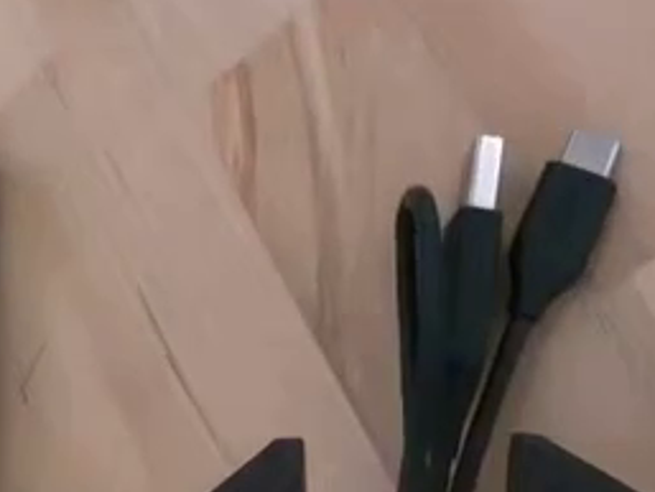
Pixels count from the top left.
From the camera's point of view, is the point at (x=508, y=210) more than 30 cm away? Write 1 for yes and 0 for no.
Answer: 0
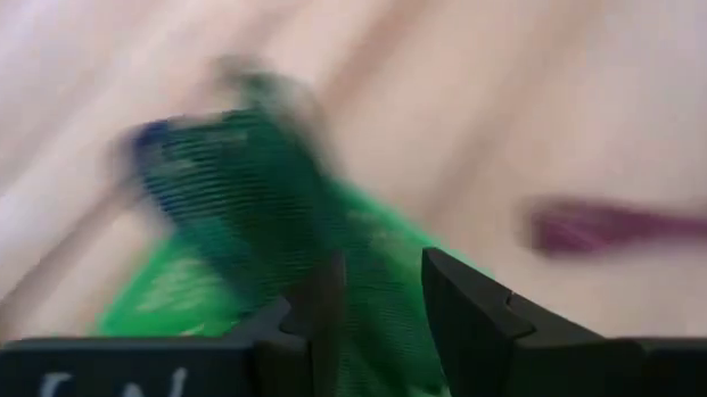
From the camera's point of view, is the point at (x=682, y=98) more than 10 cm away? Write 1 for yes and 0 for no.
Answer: 1
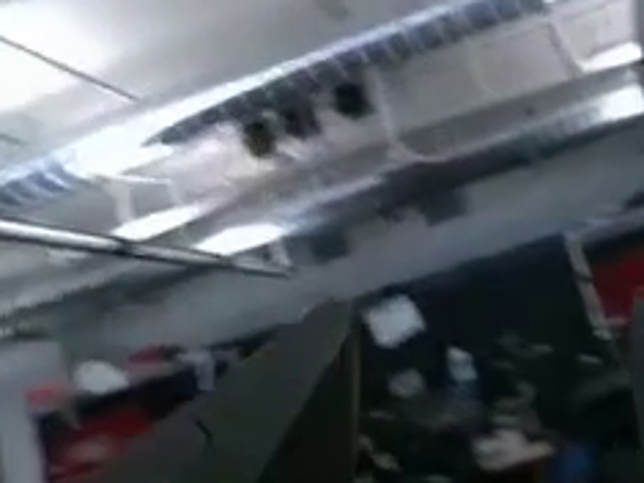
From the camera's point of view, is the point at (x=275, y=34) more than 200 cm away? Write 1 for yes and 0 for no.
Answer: 1
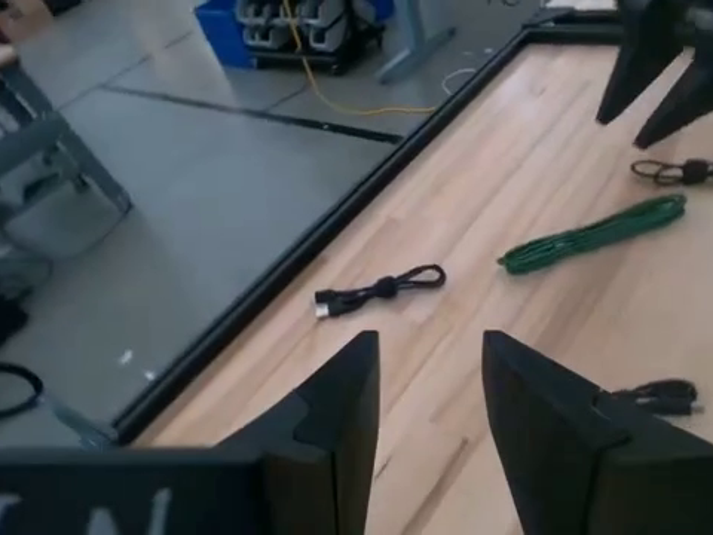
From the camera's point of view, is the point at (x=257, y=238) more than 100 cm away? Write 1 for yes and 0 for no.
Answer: 1
